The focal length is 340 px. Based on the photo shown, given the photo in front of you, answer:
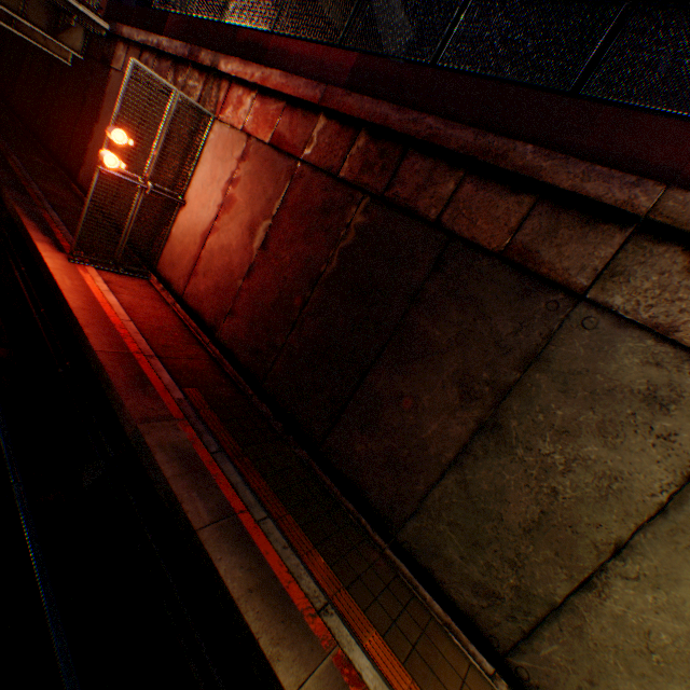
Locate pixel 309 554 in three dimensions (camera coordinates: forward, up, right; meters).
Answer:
(4.89, -2.97, -0.50)

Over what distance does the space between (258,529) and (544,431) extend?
13.7 ft

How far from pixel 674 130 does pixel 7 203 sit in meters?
15.8

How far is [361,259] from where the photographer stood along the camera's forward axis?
642 centimetres

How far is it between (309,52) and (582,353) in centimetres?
838

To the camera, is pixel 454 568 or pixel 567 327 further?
pixel 454 568

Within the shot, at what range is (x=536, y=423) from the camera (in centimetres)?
470

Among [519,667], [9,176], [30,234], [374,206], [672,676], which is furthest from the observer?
[9,176]

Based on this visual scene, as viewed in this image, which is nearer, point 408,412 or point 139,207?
point 408,412

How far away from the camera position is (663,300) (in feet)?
13.2

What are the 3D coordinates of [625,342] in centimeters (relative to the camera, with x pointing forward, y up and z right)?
(421, 3, 342)

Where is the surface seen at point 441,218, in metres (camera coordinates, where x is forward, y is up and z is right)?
(5.58, 2.05, 1.56)

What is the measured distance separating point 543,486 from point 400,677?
2900mm

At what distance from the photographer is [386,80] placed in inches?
259

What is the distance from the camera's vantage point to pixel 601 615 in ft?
13.7

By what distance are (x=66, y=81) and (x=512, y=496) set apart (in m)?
24.1

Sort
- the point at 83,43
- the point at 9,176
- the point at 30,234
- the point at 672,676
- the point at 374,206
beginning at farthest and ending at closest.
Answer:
the point at 83,43
the point at 9,176
the point at 30,234
the point at 374,206
the point at 672,676

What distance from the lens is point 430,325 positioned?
18.4 feet

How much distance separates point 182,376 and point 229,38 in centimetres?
941

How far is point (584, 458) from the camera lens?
4.38m

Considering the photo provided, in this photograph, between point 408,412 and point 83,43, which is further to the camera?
point 83,43

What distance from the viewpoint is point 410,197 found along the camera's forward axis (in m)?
5.91

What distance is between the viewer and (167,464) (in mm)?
5000
